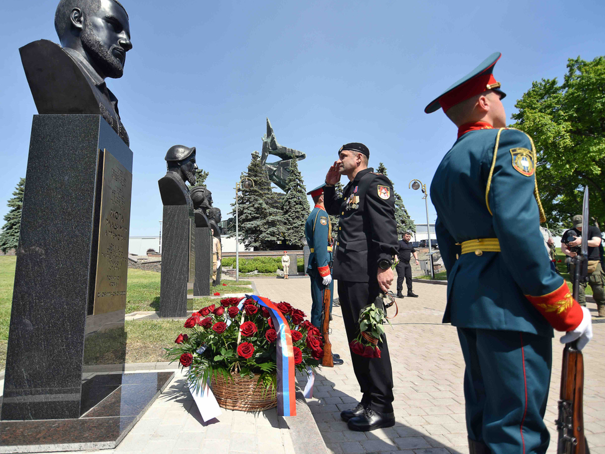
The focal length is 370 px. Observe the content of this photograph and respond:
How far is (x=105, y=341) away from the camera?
3341mm

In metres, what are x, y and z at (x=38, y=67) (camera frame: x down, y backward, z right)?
(-1.36, -3.02, -2.25)

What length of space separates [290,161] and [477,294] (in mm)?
40940

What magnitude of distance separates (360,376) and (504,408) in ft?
5.65

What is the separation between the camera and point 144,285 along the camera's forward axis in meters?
16.2

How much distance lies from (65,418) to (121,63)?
3299 millimetres

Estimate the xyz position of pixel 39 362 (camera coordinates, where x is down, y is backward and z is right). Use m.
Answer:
(1.02, -2.72, -2.00)

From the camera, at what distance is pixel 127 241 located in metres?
3.77

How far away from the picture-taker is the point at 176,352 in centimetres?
343

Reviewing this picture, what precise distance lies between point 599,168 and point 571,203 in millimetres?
3484

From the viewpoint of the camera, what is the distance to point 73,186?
9.68 feet

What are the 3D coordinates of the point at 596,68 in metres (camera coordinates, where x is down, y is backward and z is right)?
(-8.71, -21.63, 16.03)

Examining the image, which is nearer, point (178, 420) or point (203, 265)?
point (178, 420)

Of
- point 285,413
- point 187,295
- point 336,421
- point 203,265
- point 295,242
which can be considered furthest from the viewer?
point 295,242

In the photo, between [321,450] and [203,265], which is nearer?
[321,450]

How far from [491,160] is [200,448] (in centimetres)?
247

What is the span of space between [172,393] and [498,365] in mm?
3050

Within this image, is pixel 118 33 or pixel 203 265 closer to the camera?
pixel 118 33

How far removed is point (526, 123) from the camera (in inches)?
860

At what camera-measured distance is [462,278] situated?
1978 millimetres

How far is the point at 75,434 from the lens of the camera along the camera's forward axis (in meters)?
2.46

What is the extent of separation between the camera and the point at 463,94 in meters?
2.11

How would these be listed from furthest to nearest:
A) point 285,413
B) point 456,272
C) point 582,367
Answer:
point 285,413
point 456,272
point 582,367
